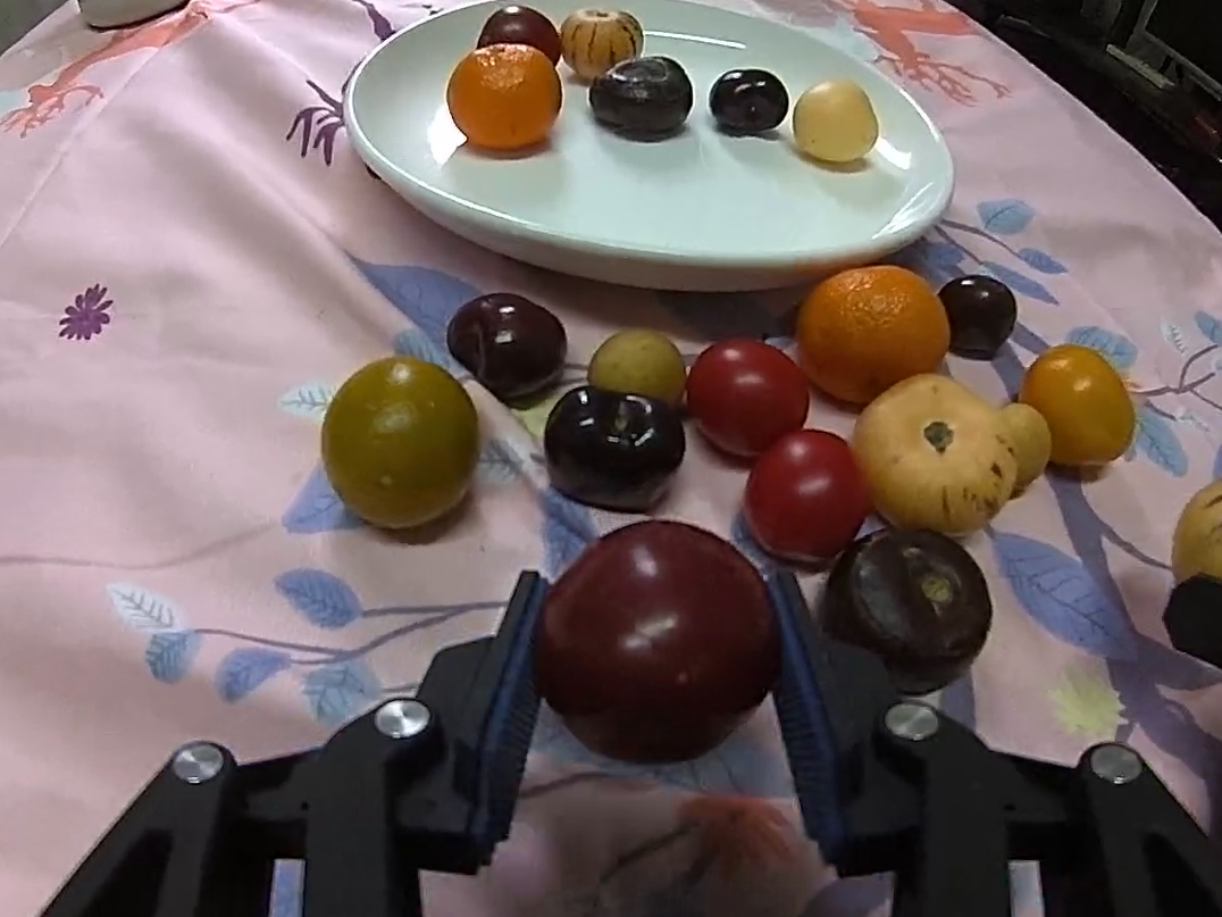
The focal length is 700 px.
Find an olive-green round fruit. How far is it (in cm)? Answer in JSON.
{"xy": [399, 434], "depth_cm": 14.4}
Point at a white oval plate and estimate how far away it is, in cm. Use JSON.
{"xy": [701, 209], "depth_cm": 25.8}
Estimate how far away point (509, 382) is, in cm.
18.4
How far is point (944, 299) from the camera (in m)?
0.228
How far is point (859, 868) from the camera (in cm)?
6.5
